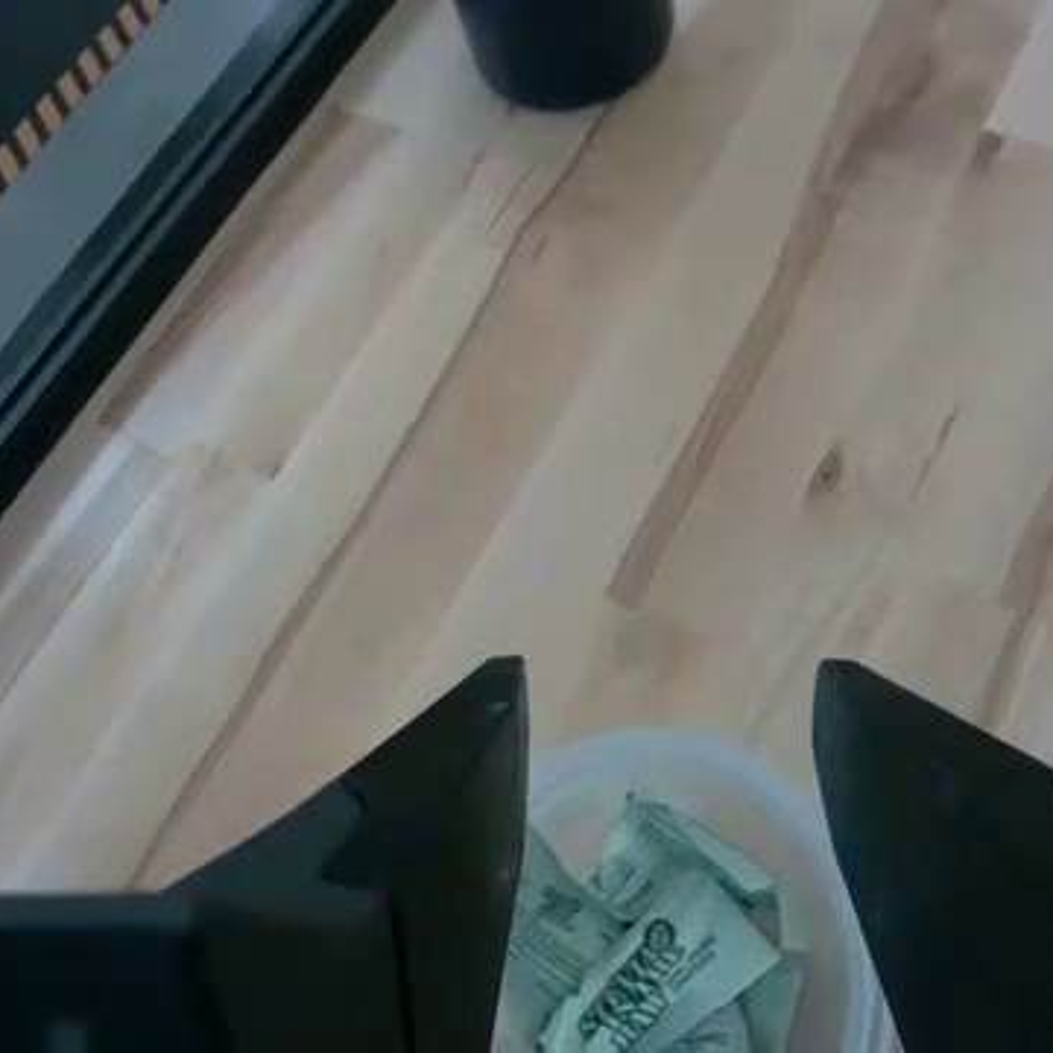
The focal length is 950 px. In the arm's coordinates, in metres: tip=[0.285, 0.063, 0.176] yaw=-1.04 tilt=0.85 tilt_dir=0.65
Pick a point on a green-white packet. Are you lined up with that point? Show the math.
Green-white packet: pixel (691, 955)
Where the gripper would land, going straight down: (709, 880)
Error right in the image ~ -0.005 m
Error up in the image ~ -0.017 m
Image right, in the arm's axes = (cos(yaw), sin(yaw)) = (cos(-1.04), sin(-1.04)) = (0.506, -0.862)
Image up, in the arm's axes = (-sin(yaw), cos(yaw)) = (0.862, 0.506)
Move = error right * image right + error up * image up = -0.005 * (0.506, -0.862) + (-0.017) * (0.862, 0.506) = (-0.017, -0.004) m
Target = tip + move = (0.285, 0.063) + (-0.017, -0.004) = (0.268, 0.059) m
Distance to move = sqrt((-0.017)**2 + (-0.004)**2) = 0.017 m
Lined up (within 0.02 m)? 0.017 < 0.02, so yes
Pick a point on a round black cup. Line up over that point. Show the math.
Round black cup: pixel (563, 48)
Where the gripper would land, going straight down: (709, 880)
Error right in the image ~ -0.036 m
Error up in the image ~ 0.304 m
Image right, in the arm's axes = (cos(yaw), sin(yaw)) = (cos(-1.04), sin(-1.04)) = (0.506, -0.862)
Image up, in the arm's axes = (-sin(yaw), cos(yaw)) = (0.862, 0.506)
Move = error right * image right + error up * image up = -0.036 * (0.506, -0.862) + 0.304 * (0.862, 0.506) = (0.244, 0.185) m
Target = tip + move = (0.285, 0.063) + (0.244, 0.185) = (0.529, 0.248) m
Distance to move = sqrt(0.244**2 + 0.185**2) = 0.306 m
Already lined up (within 0.02 m)? 0.306 >= 0.02, so no
